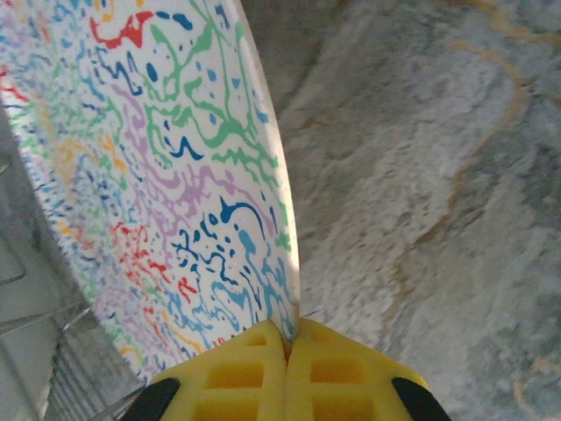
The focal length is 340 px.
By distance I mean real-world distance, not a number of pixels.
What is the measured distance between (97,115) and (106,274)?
0.10 metres

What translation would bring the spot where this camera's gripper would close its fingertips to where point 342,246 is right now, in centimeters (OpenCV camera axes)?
(1.8, -2.4, 1.6)

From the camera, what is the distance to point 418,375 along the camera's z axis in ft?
0.21

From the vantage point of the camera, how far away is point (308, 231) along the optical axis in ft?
0.38

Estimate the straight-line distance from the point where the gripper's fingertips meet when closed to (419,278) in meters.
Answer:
0.04

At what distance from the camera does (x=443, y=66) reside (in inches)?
3.07

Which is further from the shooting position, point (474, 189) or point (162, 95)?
point (162, 95)

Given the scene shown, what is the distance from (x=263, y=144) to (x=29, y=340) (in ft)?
0.87

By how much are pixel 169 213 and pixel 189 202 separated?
0.02 m

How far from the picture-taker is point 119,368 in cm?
27.0

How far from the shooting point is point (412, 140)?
0.09 metres

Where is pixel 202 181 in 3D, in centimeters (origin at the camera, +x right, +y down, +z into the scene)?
(-2.5, -0.9, 11.0)

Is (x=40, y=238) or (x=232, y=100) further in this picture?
(x=40, y=238)

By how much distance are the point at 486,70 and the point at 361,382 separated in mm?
71

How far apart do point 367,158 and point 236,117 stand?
0.04 m

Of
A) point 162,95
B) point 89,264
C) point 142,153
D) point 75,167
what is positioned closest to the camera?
point 162,95

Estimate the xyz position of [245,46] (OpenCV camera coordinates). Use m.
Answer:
(-0.007, -0.034, 0.070)

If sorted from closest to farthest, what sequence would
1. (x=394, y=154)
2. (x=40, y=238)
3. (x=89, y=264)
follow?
(x=394, y=154) < (x=89, y=264) < (x=40, y=238)

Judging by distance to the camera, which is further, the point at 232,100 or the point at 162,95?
the point at 162,95

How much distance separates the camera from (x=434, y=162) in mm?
85

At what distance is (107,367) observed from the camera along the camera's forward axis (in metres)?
0.29

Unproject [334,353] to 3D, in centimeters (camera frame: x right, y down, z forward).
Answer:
(1.1, 3.0, 7.3)

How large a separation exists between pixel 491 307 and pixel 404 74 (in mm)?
63

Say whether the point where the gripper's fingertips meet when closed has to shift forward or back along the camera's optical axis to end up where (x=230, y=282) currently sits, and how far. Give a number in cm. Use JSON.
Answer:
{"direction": "forward", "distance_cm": 2.5}

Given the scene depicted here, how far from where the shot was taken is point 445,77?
0.08 metres

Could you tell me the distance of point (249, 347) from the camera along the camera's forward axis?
0.248ft

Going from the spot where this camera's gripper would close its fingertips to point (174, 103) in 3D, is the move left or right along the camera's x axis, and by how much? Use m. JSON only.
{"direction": "left", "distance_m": 0.035}
